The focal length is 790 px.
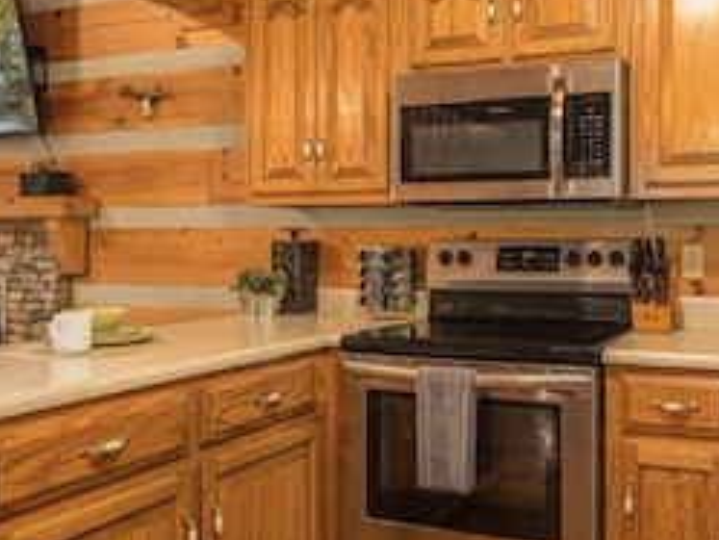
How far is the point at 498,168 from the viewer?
95.7 inches

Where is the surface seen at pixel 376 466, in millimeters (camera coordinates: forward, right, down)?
(2381, 69, 577)

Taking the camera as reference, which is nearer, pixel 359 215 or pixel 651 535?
pixel 651 535

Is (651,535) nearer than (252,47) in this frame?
Yes

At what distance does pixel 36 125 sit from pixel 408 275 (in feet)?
6.23

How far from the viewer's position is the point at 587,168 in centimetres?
228

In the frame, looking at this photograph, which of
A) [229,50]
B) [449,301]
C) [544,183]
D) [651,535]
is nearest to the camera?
[651,535]

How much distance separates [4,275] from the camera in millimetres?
4000

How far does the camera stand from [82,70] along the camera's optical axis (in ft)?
12.3

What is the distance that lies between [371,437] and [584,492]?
2.15ft

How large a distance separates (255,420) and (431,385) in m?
0.48

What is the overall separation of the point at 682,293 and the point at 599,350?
0.65m

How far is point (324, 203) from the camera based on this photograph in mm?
2875

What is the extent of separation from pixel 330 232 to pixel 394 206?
1.10 feet

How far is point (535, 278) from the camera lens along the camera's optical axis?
2634 millimetres

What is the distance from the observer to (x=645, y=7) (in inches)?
88.0

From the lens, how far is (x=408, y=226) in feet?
9.81

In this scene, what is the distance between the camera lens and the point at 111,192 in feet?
12.2

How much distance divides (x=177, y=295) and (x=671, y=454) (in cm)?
228

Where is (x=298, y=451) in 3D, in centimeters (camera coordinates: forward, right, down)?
(239, -15, 53)

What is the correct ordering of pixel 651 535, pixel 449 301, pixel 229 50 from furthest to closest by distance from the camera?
pixel 229 50
pixel 449 301
pixel 651 535

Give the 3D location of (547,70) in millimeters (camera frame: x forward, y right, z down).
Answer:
(2336, 579, -607)

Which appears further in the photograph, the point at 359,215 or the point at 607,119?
the point at 359,215
